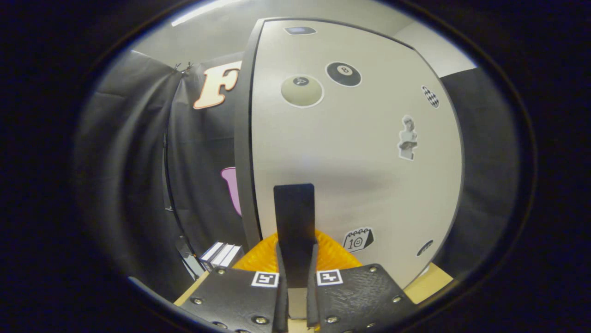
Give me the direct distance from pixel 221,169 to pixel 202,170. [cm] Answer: 6 cm
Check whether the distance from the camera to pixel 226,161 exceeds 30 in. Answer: no
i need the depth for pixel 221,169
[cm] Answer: 39 cm
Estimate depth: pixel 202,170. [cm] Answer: 38 cm
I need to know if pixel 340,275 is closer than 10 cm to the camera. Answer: yes
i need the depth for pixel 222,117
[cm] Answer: 35 cm
